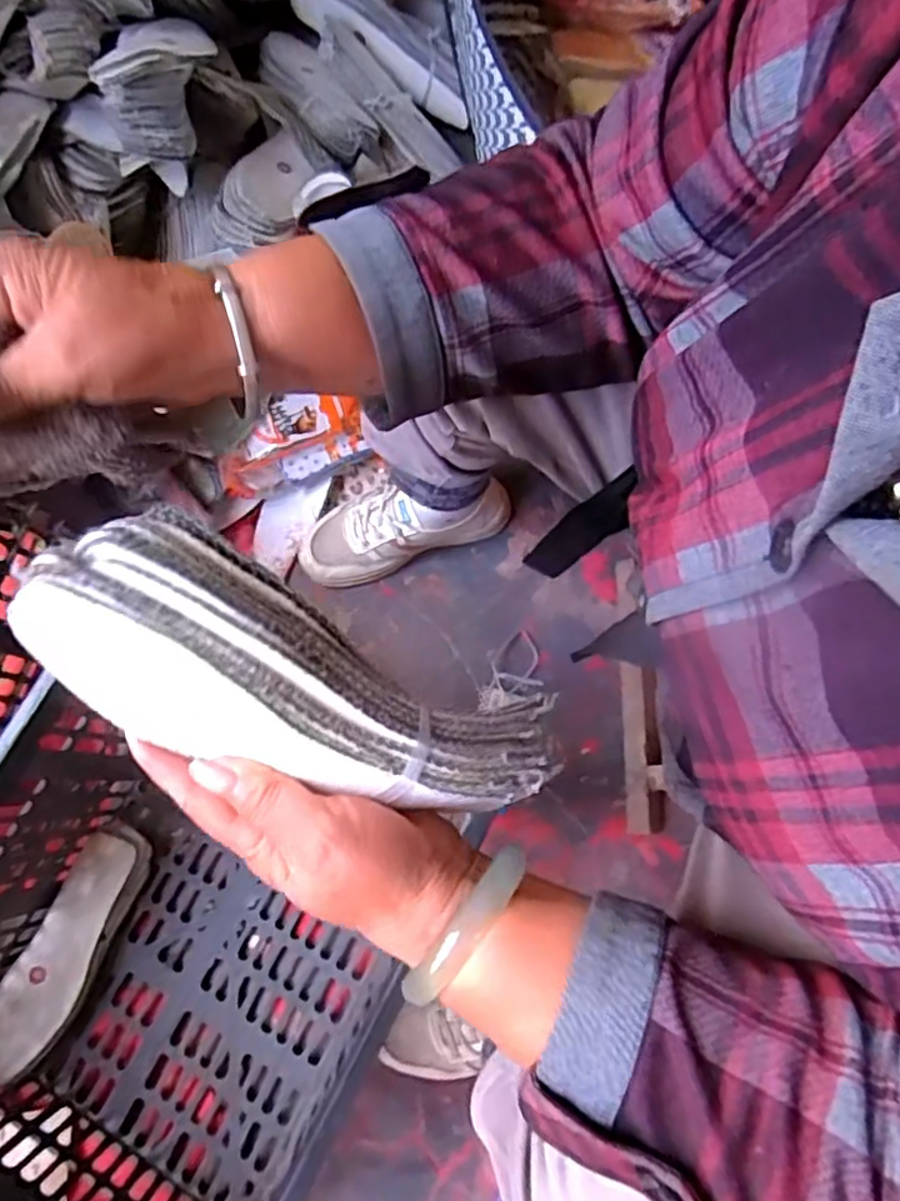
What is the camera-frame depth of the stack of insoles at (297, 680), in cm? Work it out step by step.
Opposite edges: (33, 562), (524, 801)
Real span across the line of sight ≈ 21.9 cm
Span in pixels = √((524 - 33)² + (801 - 562)²) = 546 px
Focal length ≈ 730 px
Distance from the camera = focal length · real span / span in pixels = 730 · 21.9 / 546 = 29.3 cm
